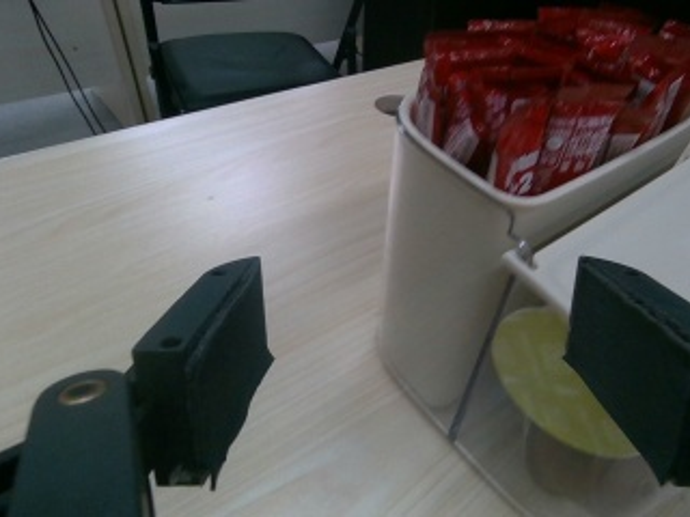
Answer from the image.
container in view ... yes
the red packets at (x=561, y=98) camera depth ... 13.7 centimetres
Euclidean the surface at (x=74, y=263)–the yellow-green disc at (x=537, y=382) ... 27.0 centimetres
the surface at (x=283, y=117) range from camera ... 44.1 centimetres
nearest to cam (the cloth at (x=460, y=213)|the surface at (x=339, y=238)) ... no cloth in this image
